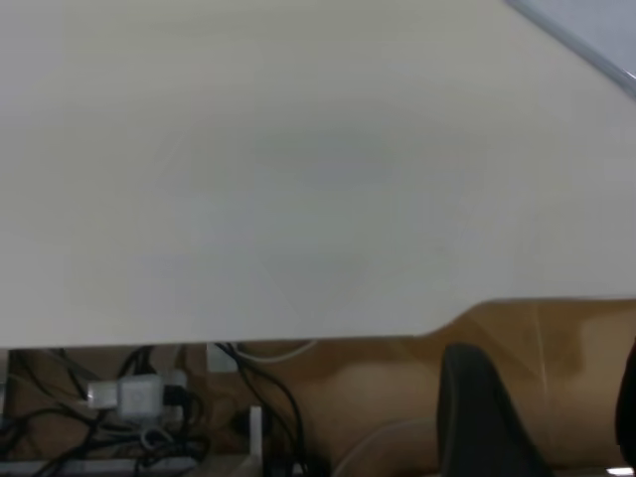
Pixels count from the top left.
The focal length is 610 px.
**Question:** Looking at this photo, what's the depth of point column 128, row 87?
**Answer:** 48.3 centimetres

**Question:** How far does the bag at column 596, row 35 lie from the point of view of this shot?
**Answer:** 49.1 centimetres

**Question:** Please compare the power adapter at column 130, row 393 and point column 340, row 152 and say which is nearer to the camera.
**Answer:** point column 340, row 152

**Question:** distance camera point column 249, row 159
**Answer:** 47.2 centimetres

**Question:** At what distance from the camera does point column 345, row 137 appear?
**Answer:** 47.6 centimetres

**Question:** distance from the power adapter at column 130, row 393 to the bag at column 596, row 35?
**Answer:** 126.3 centimetres

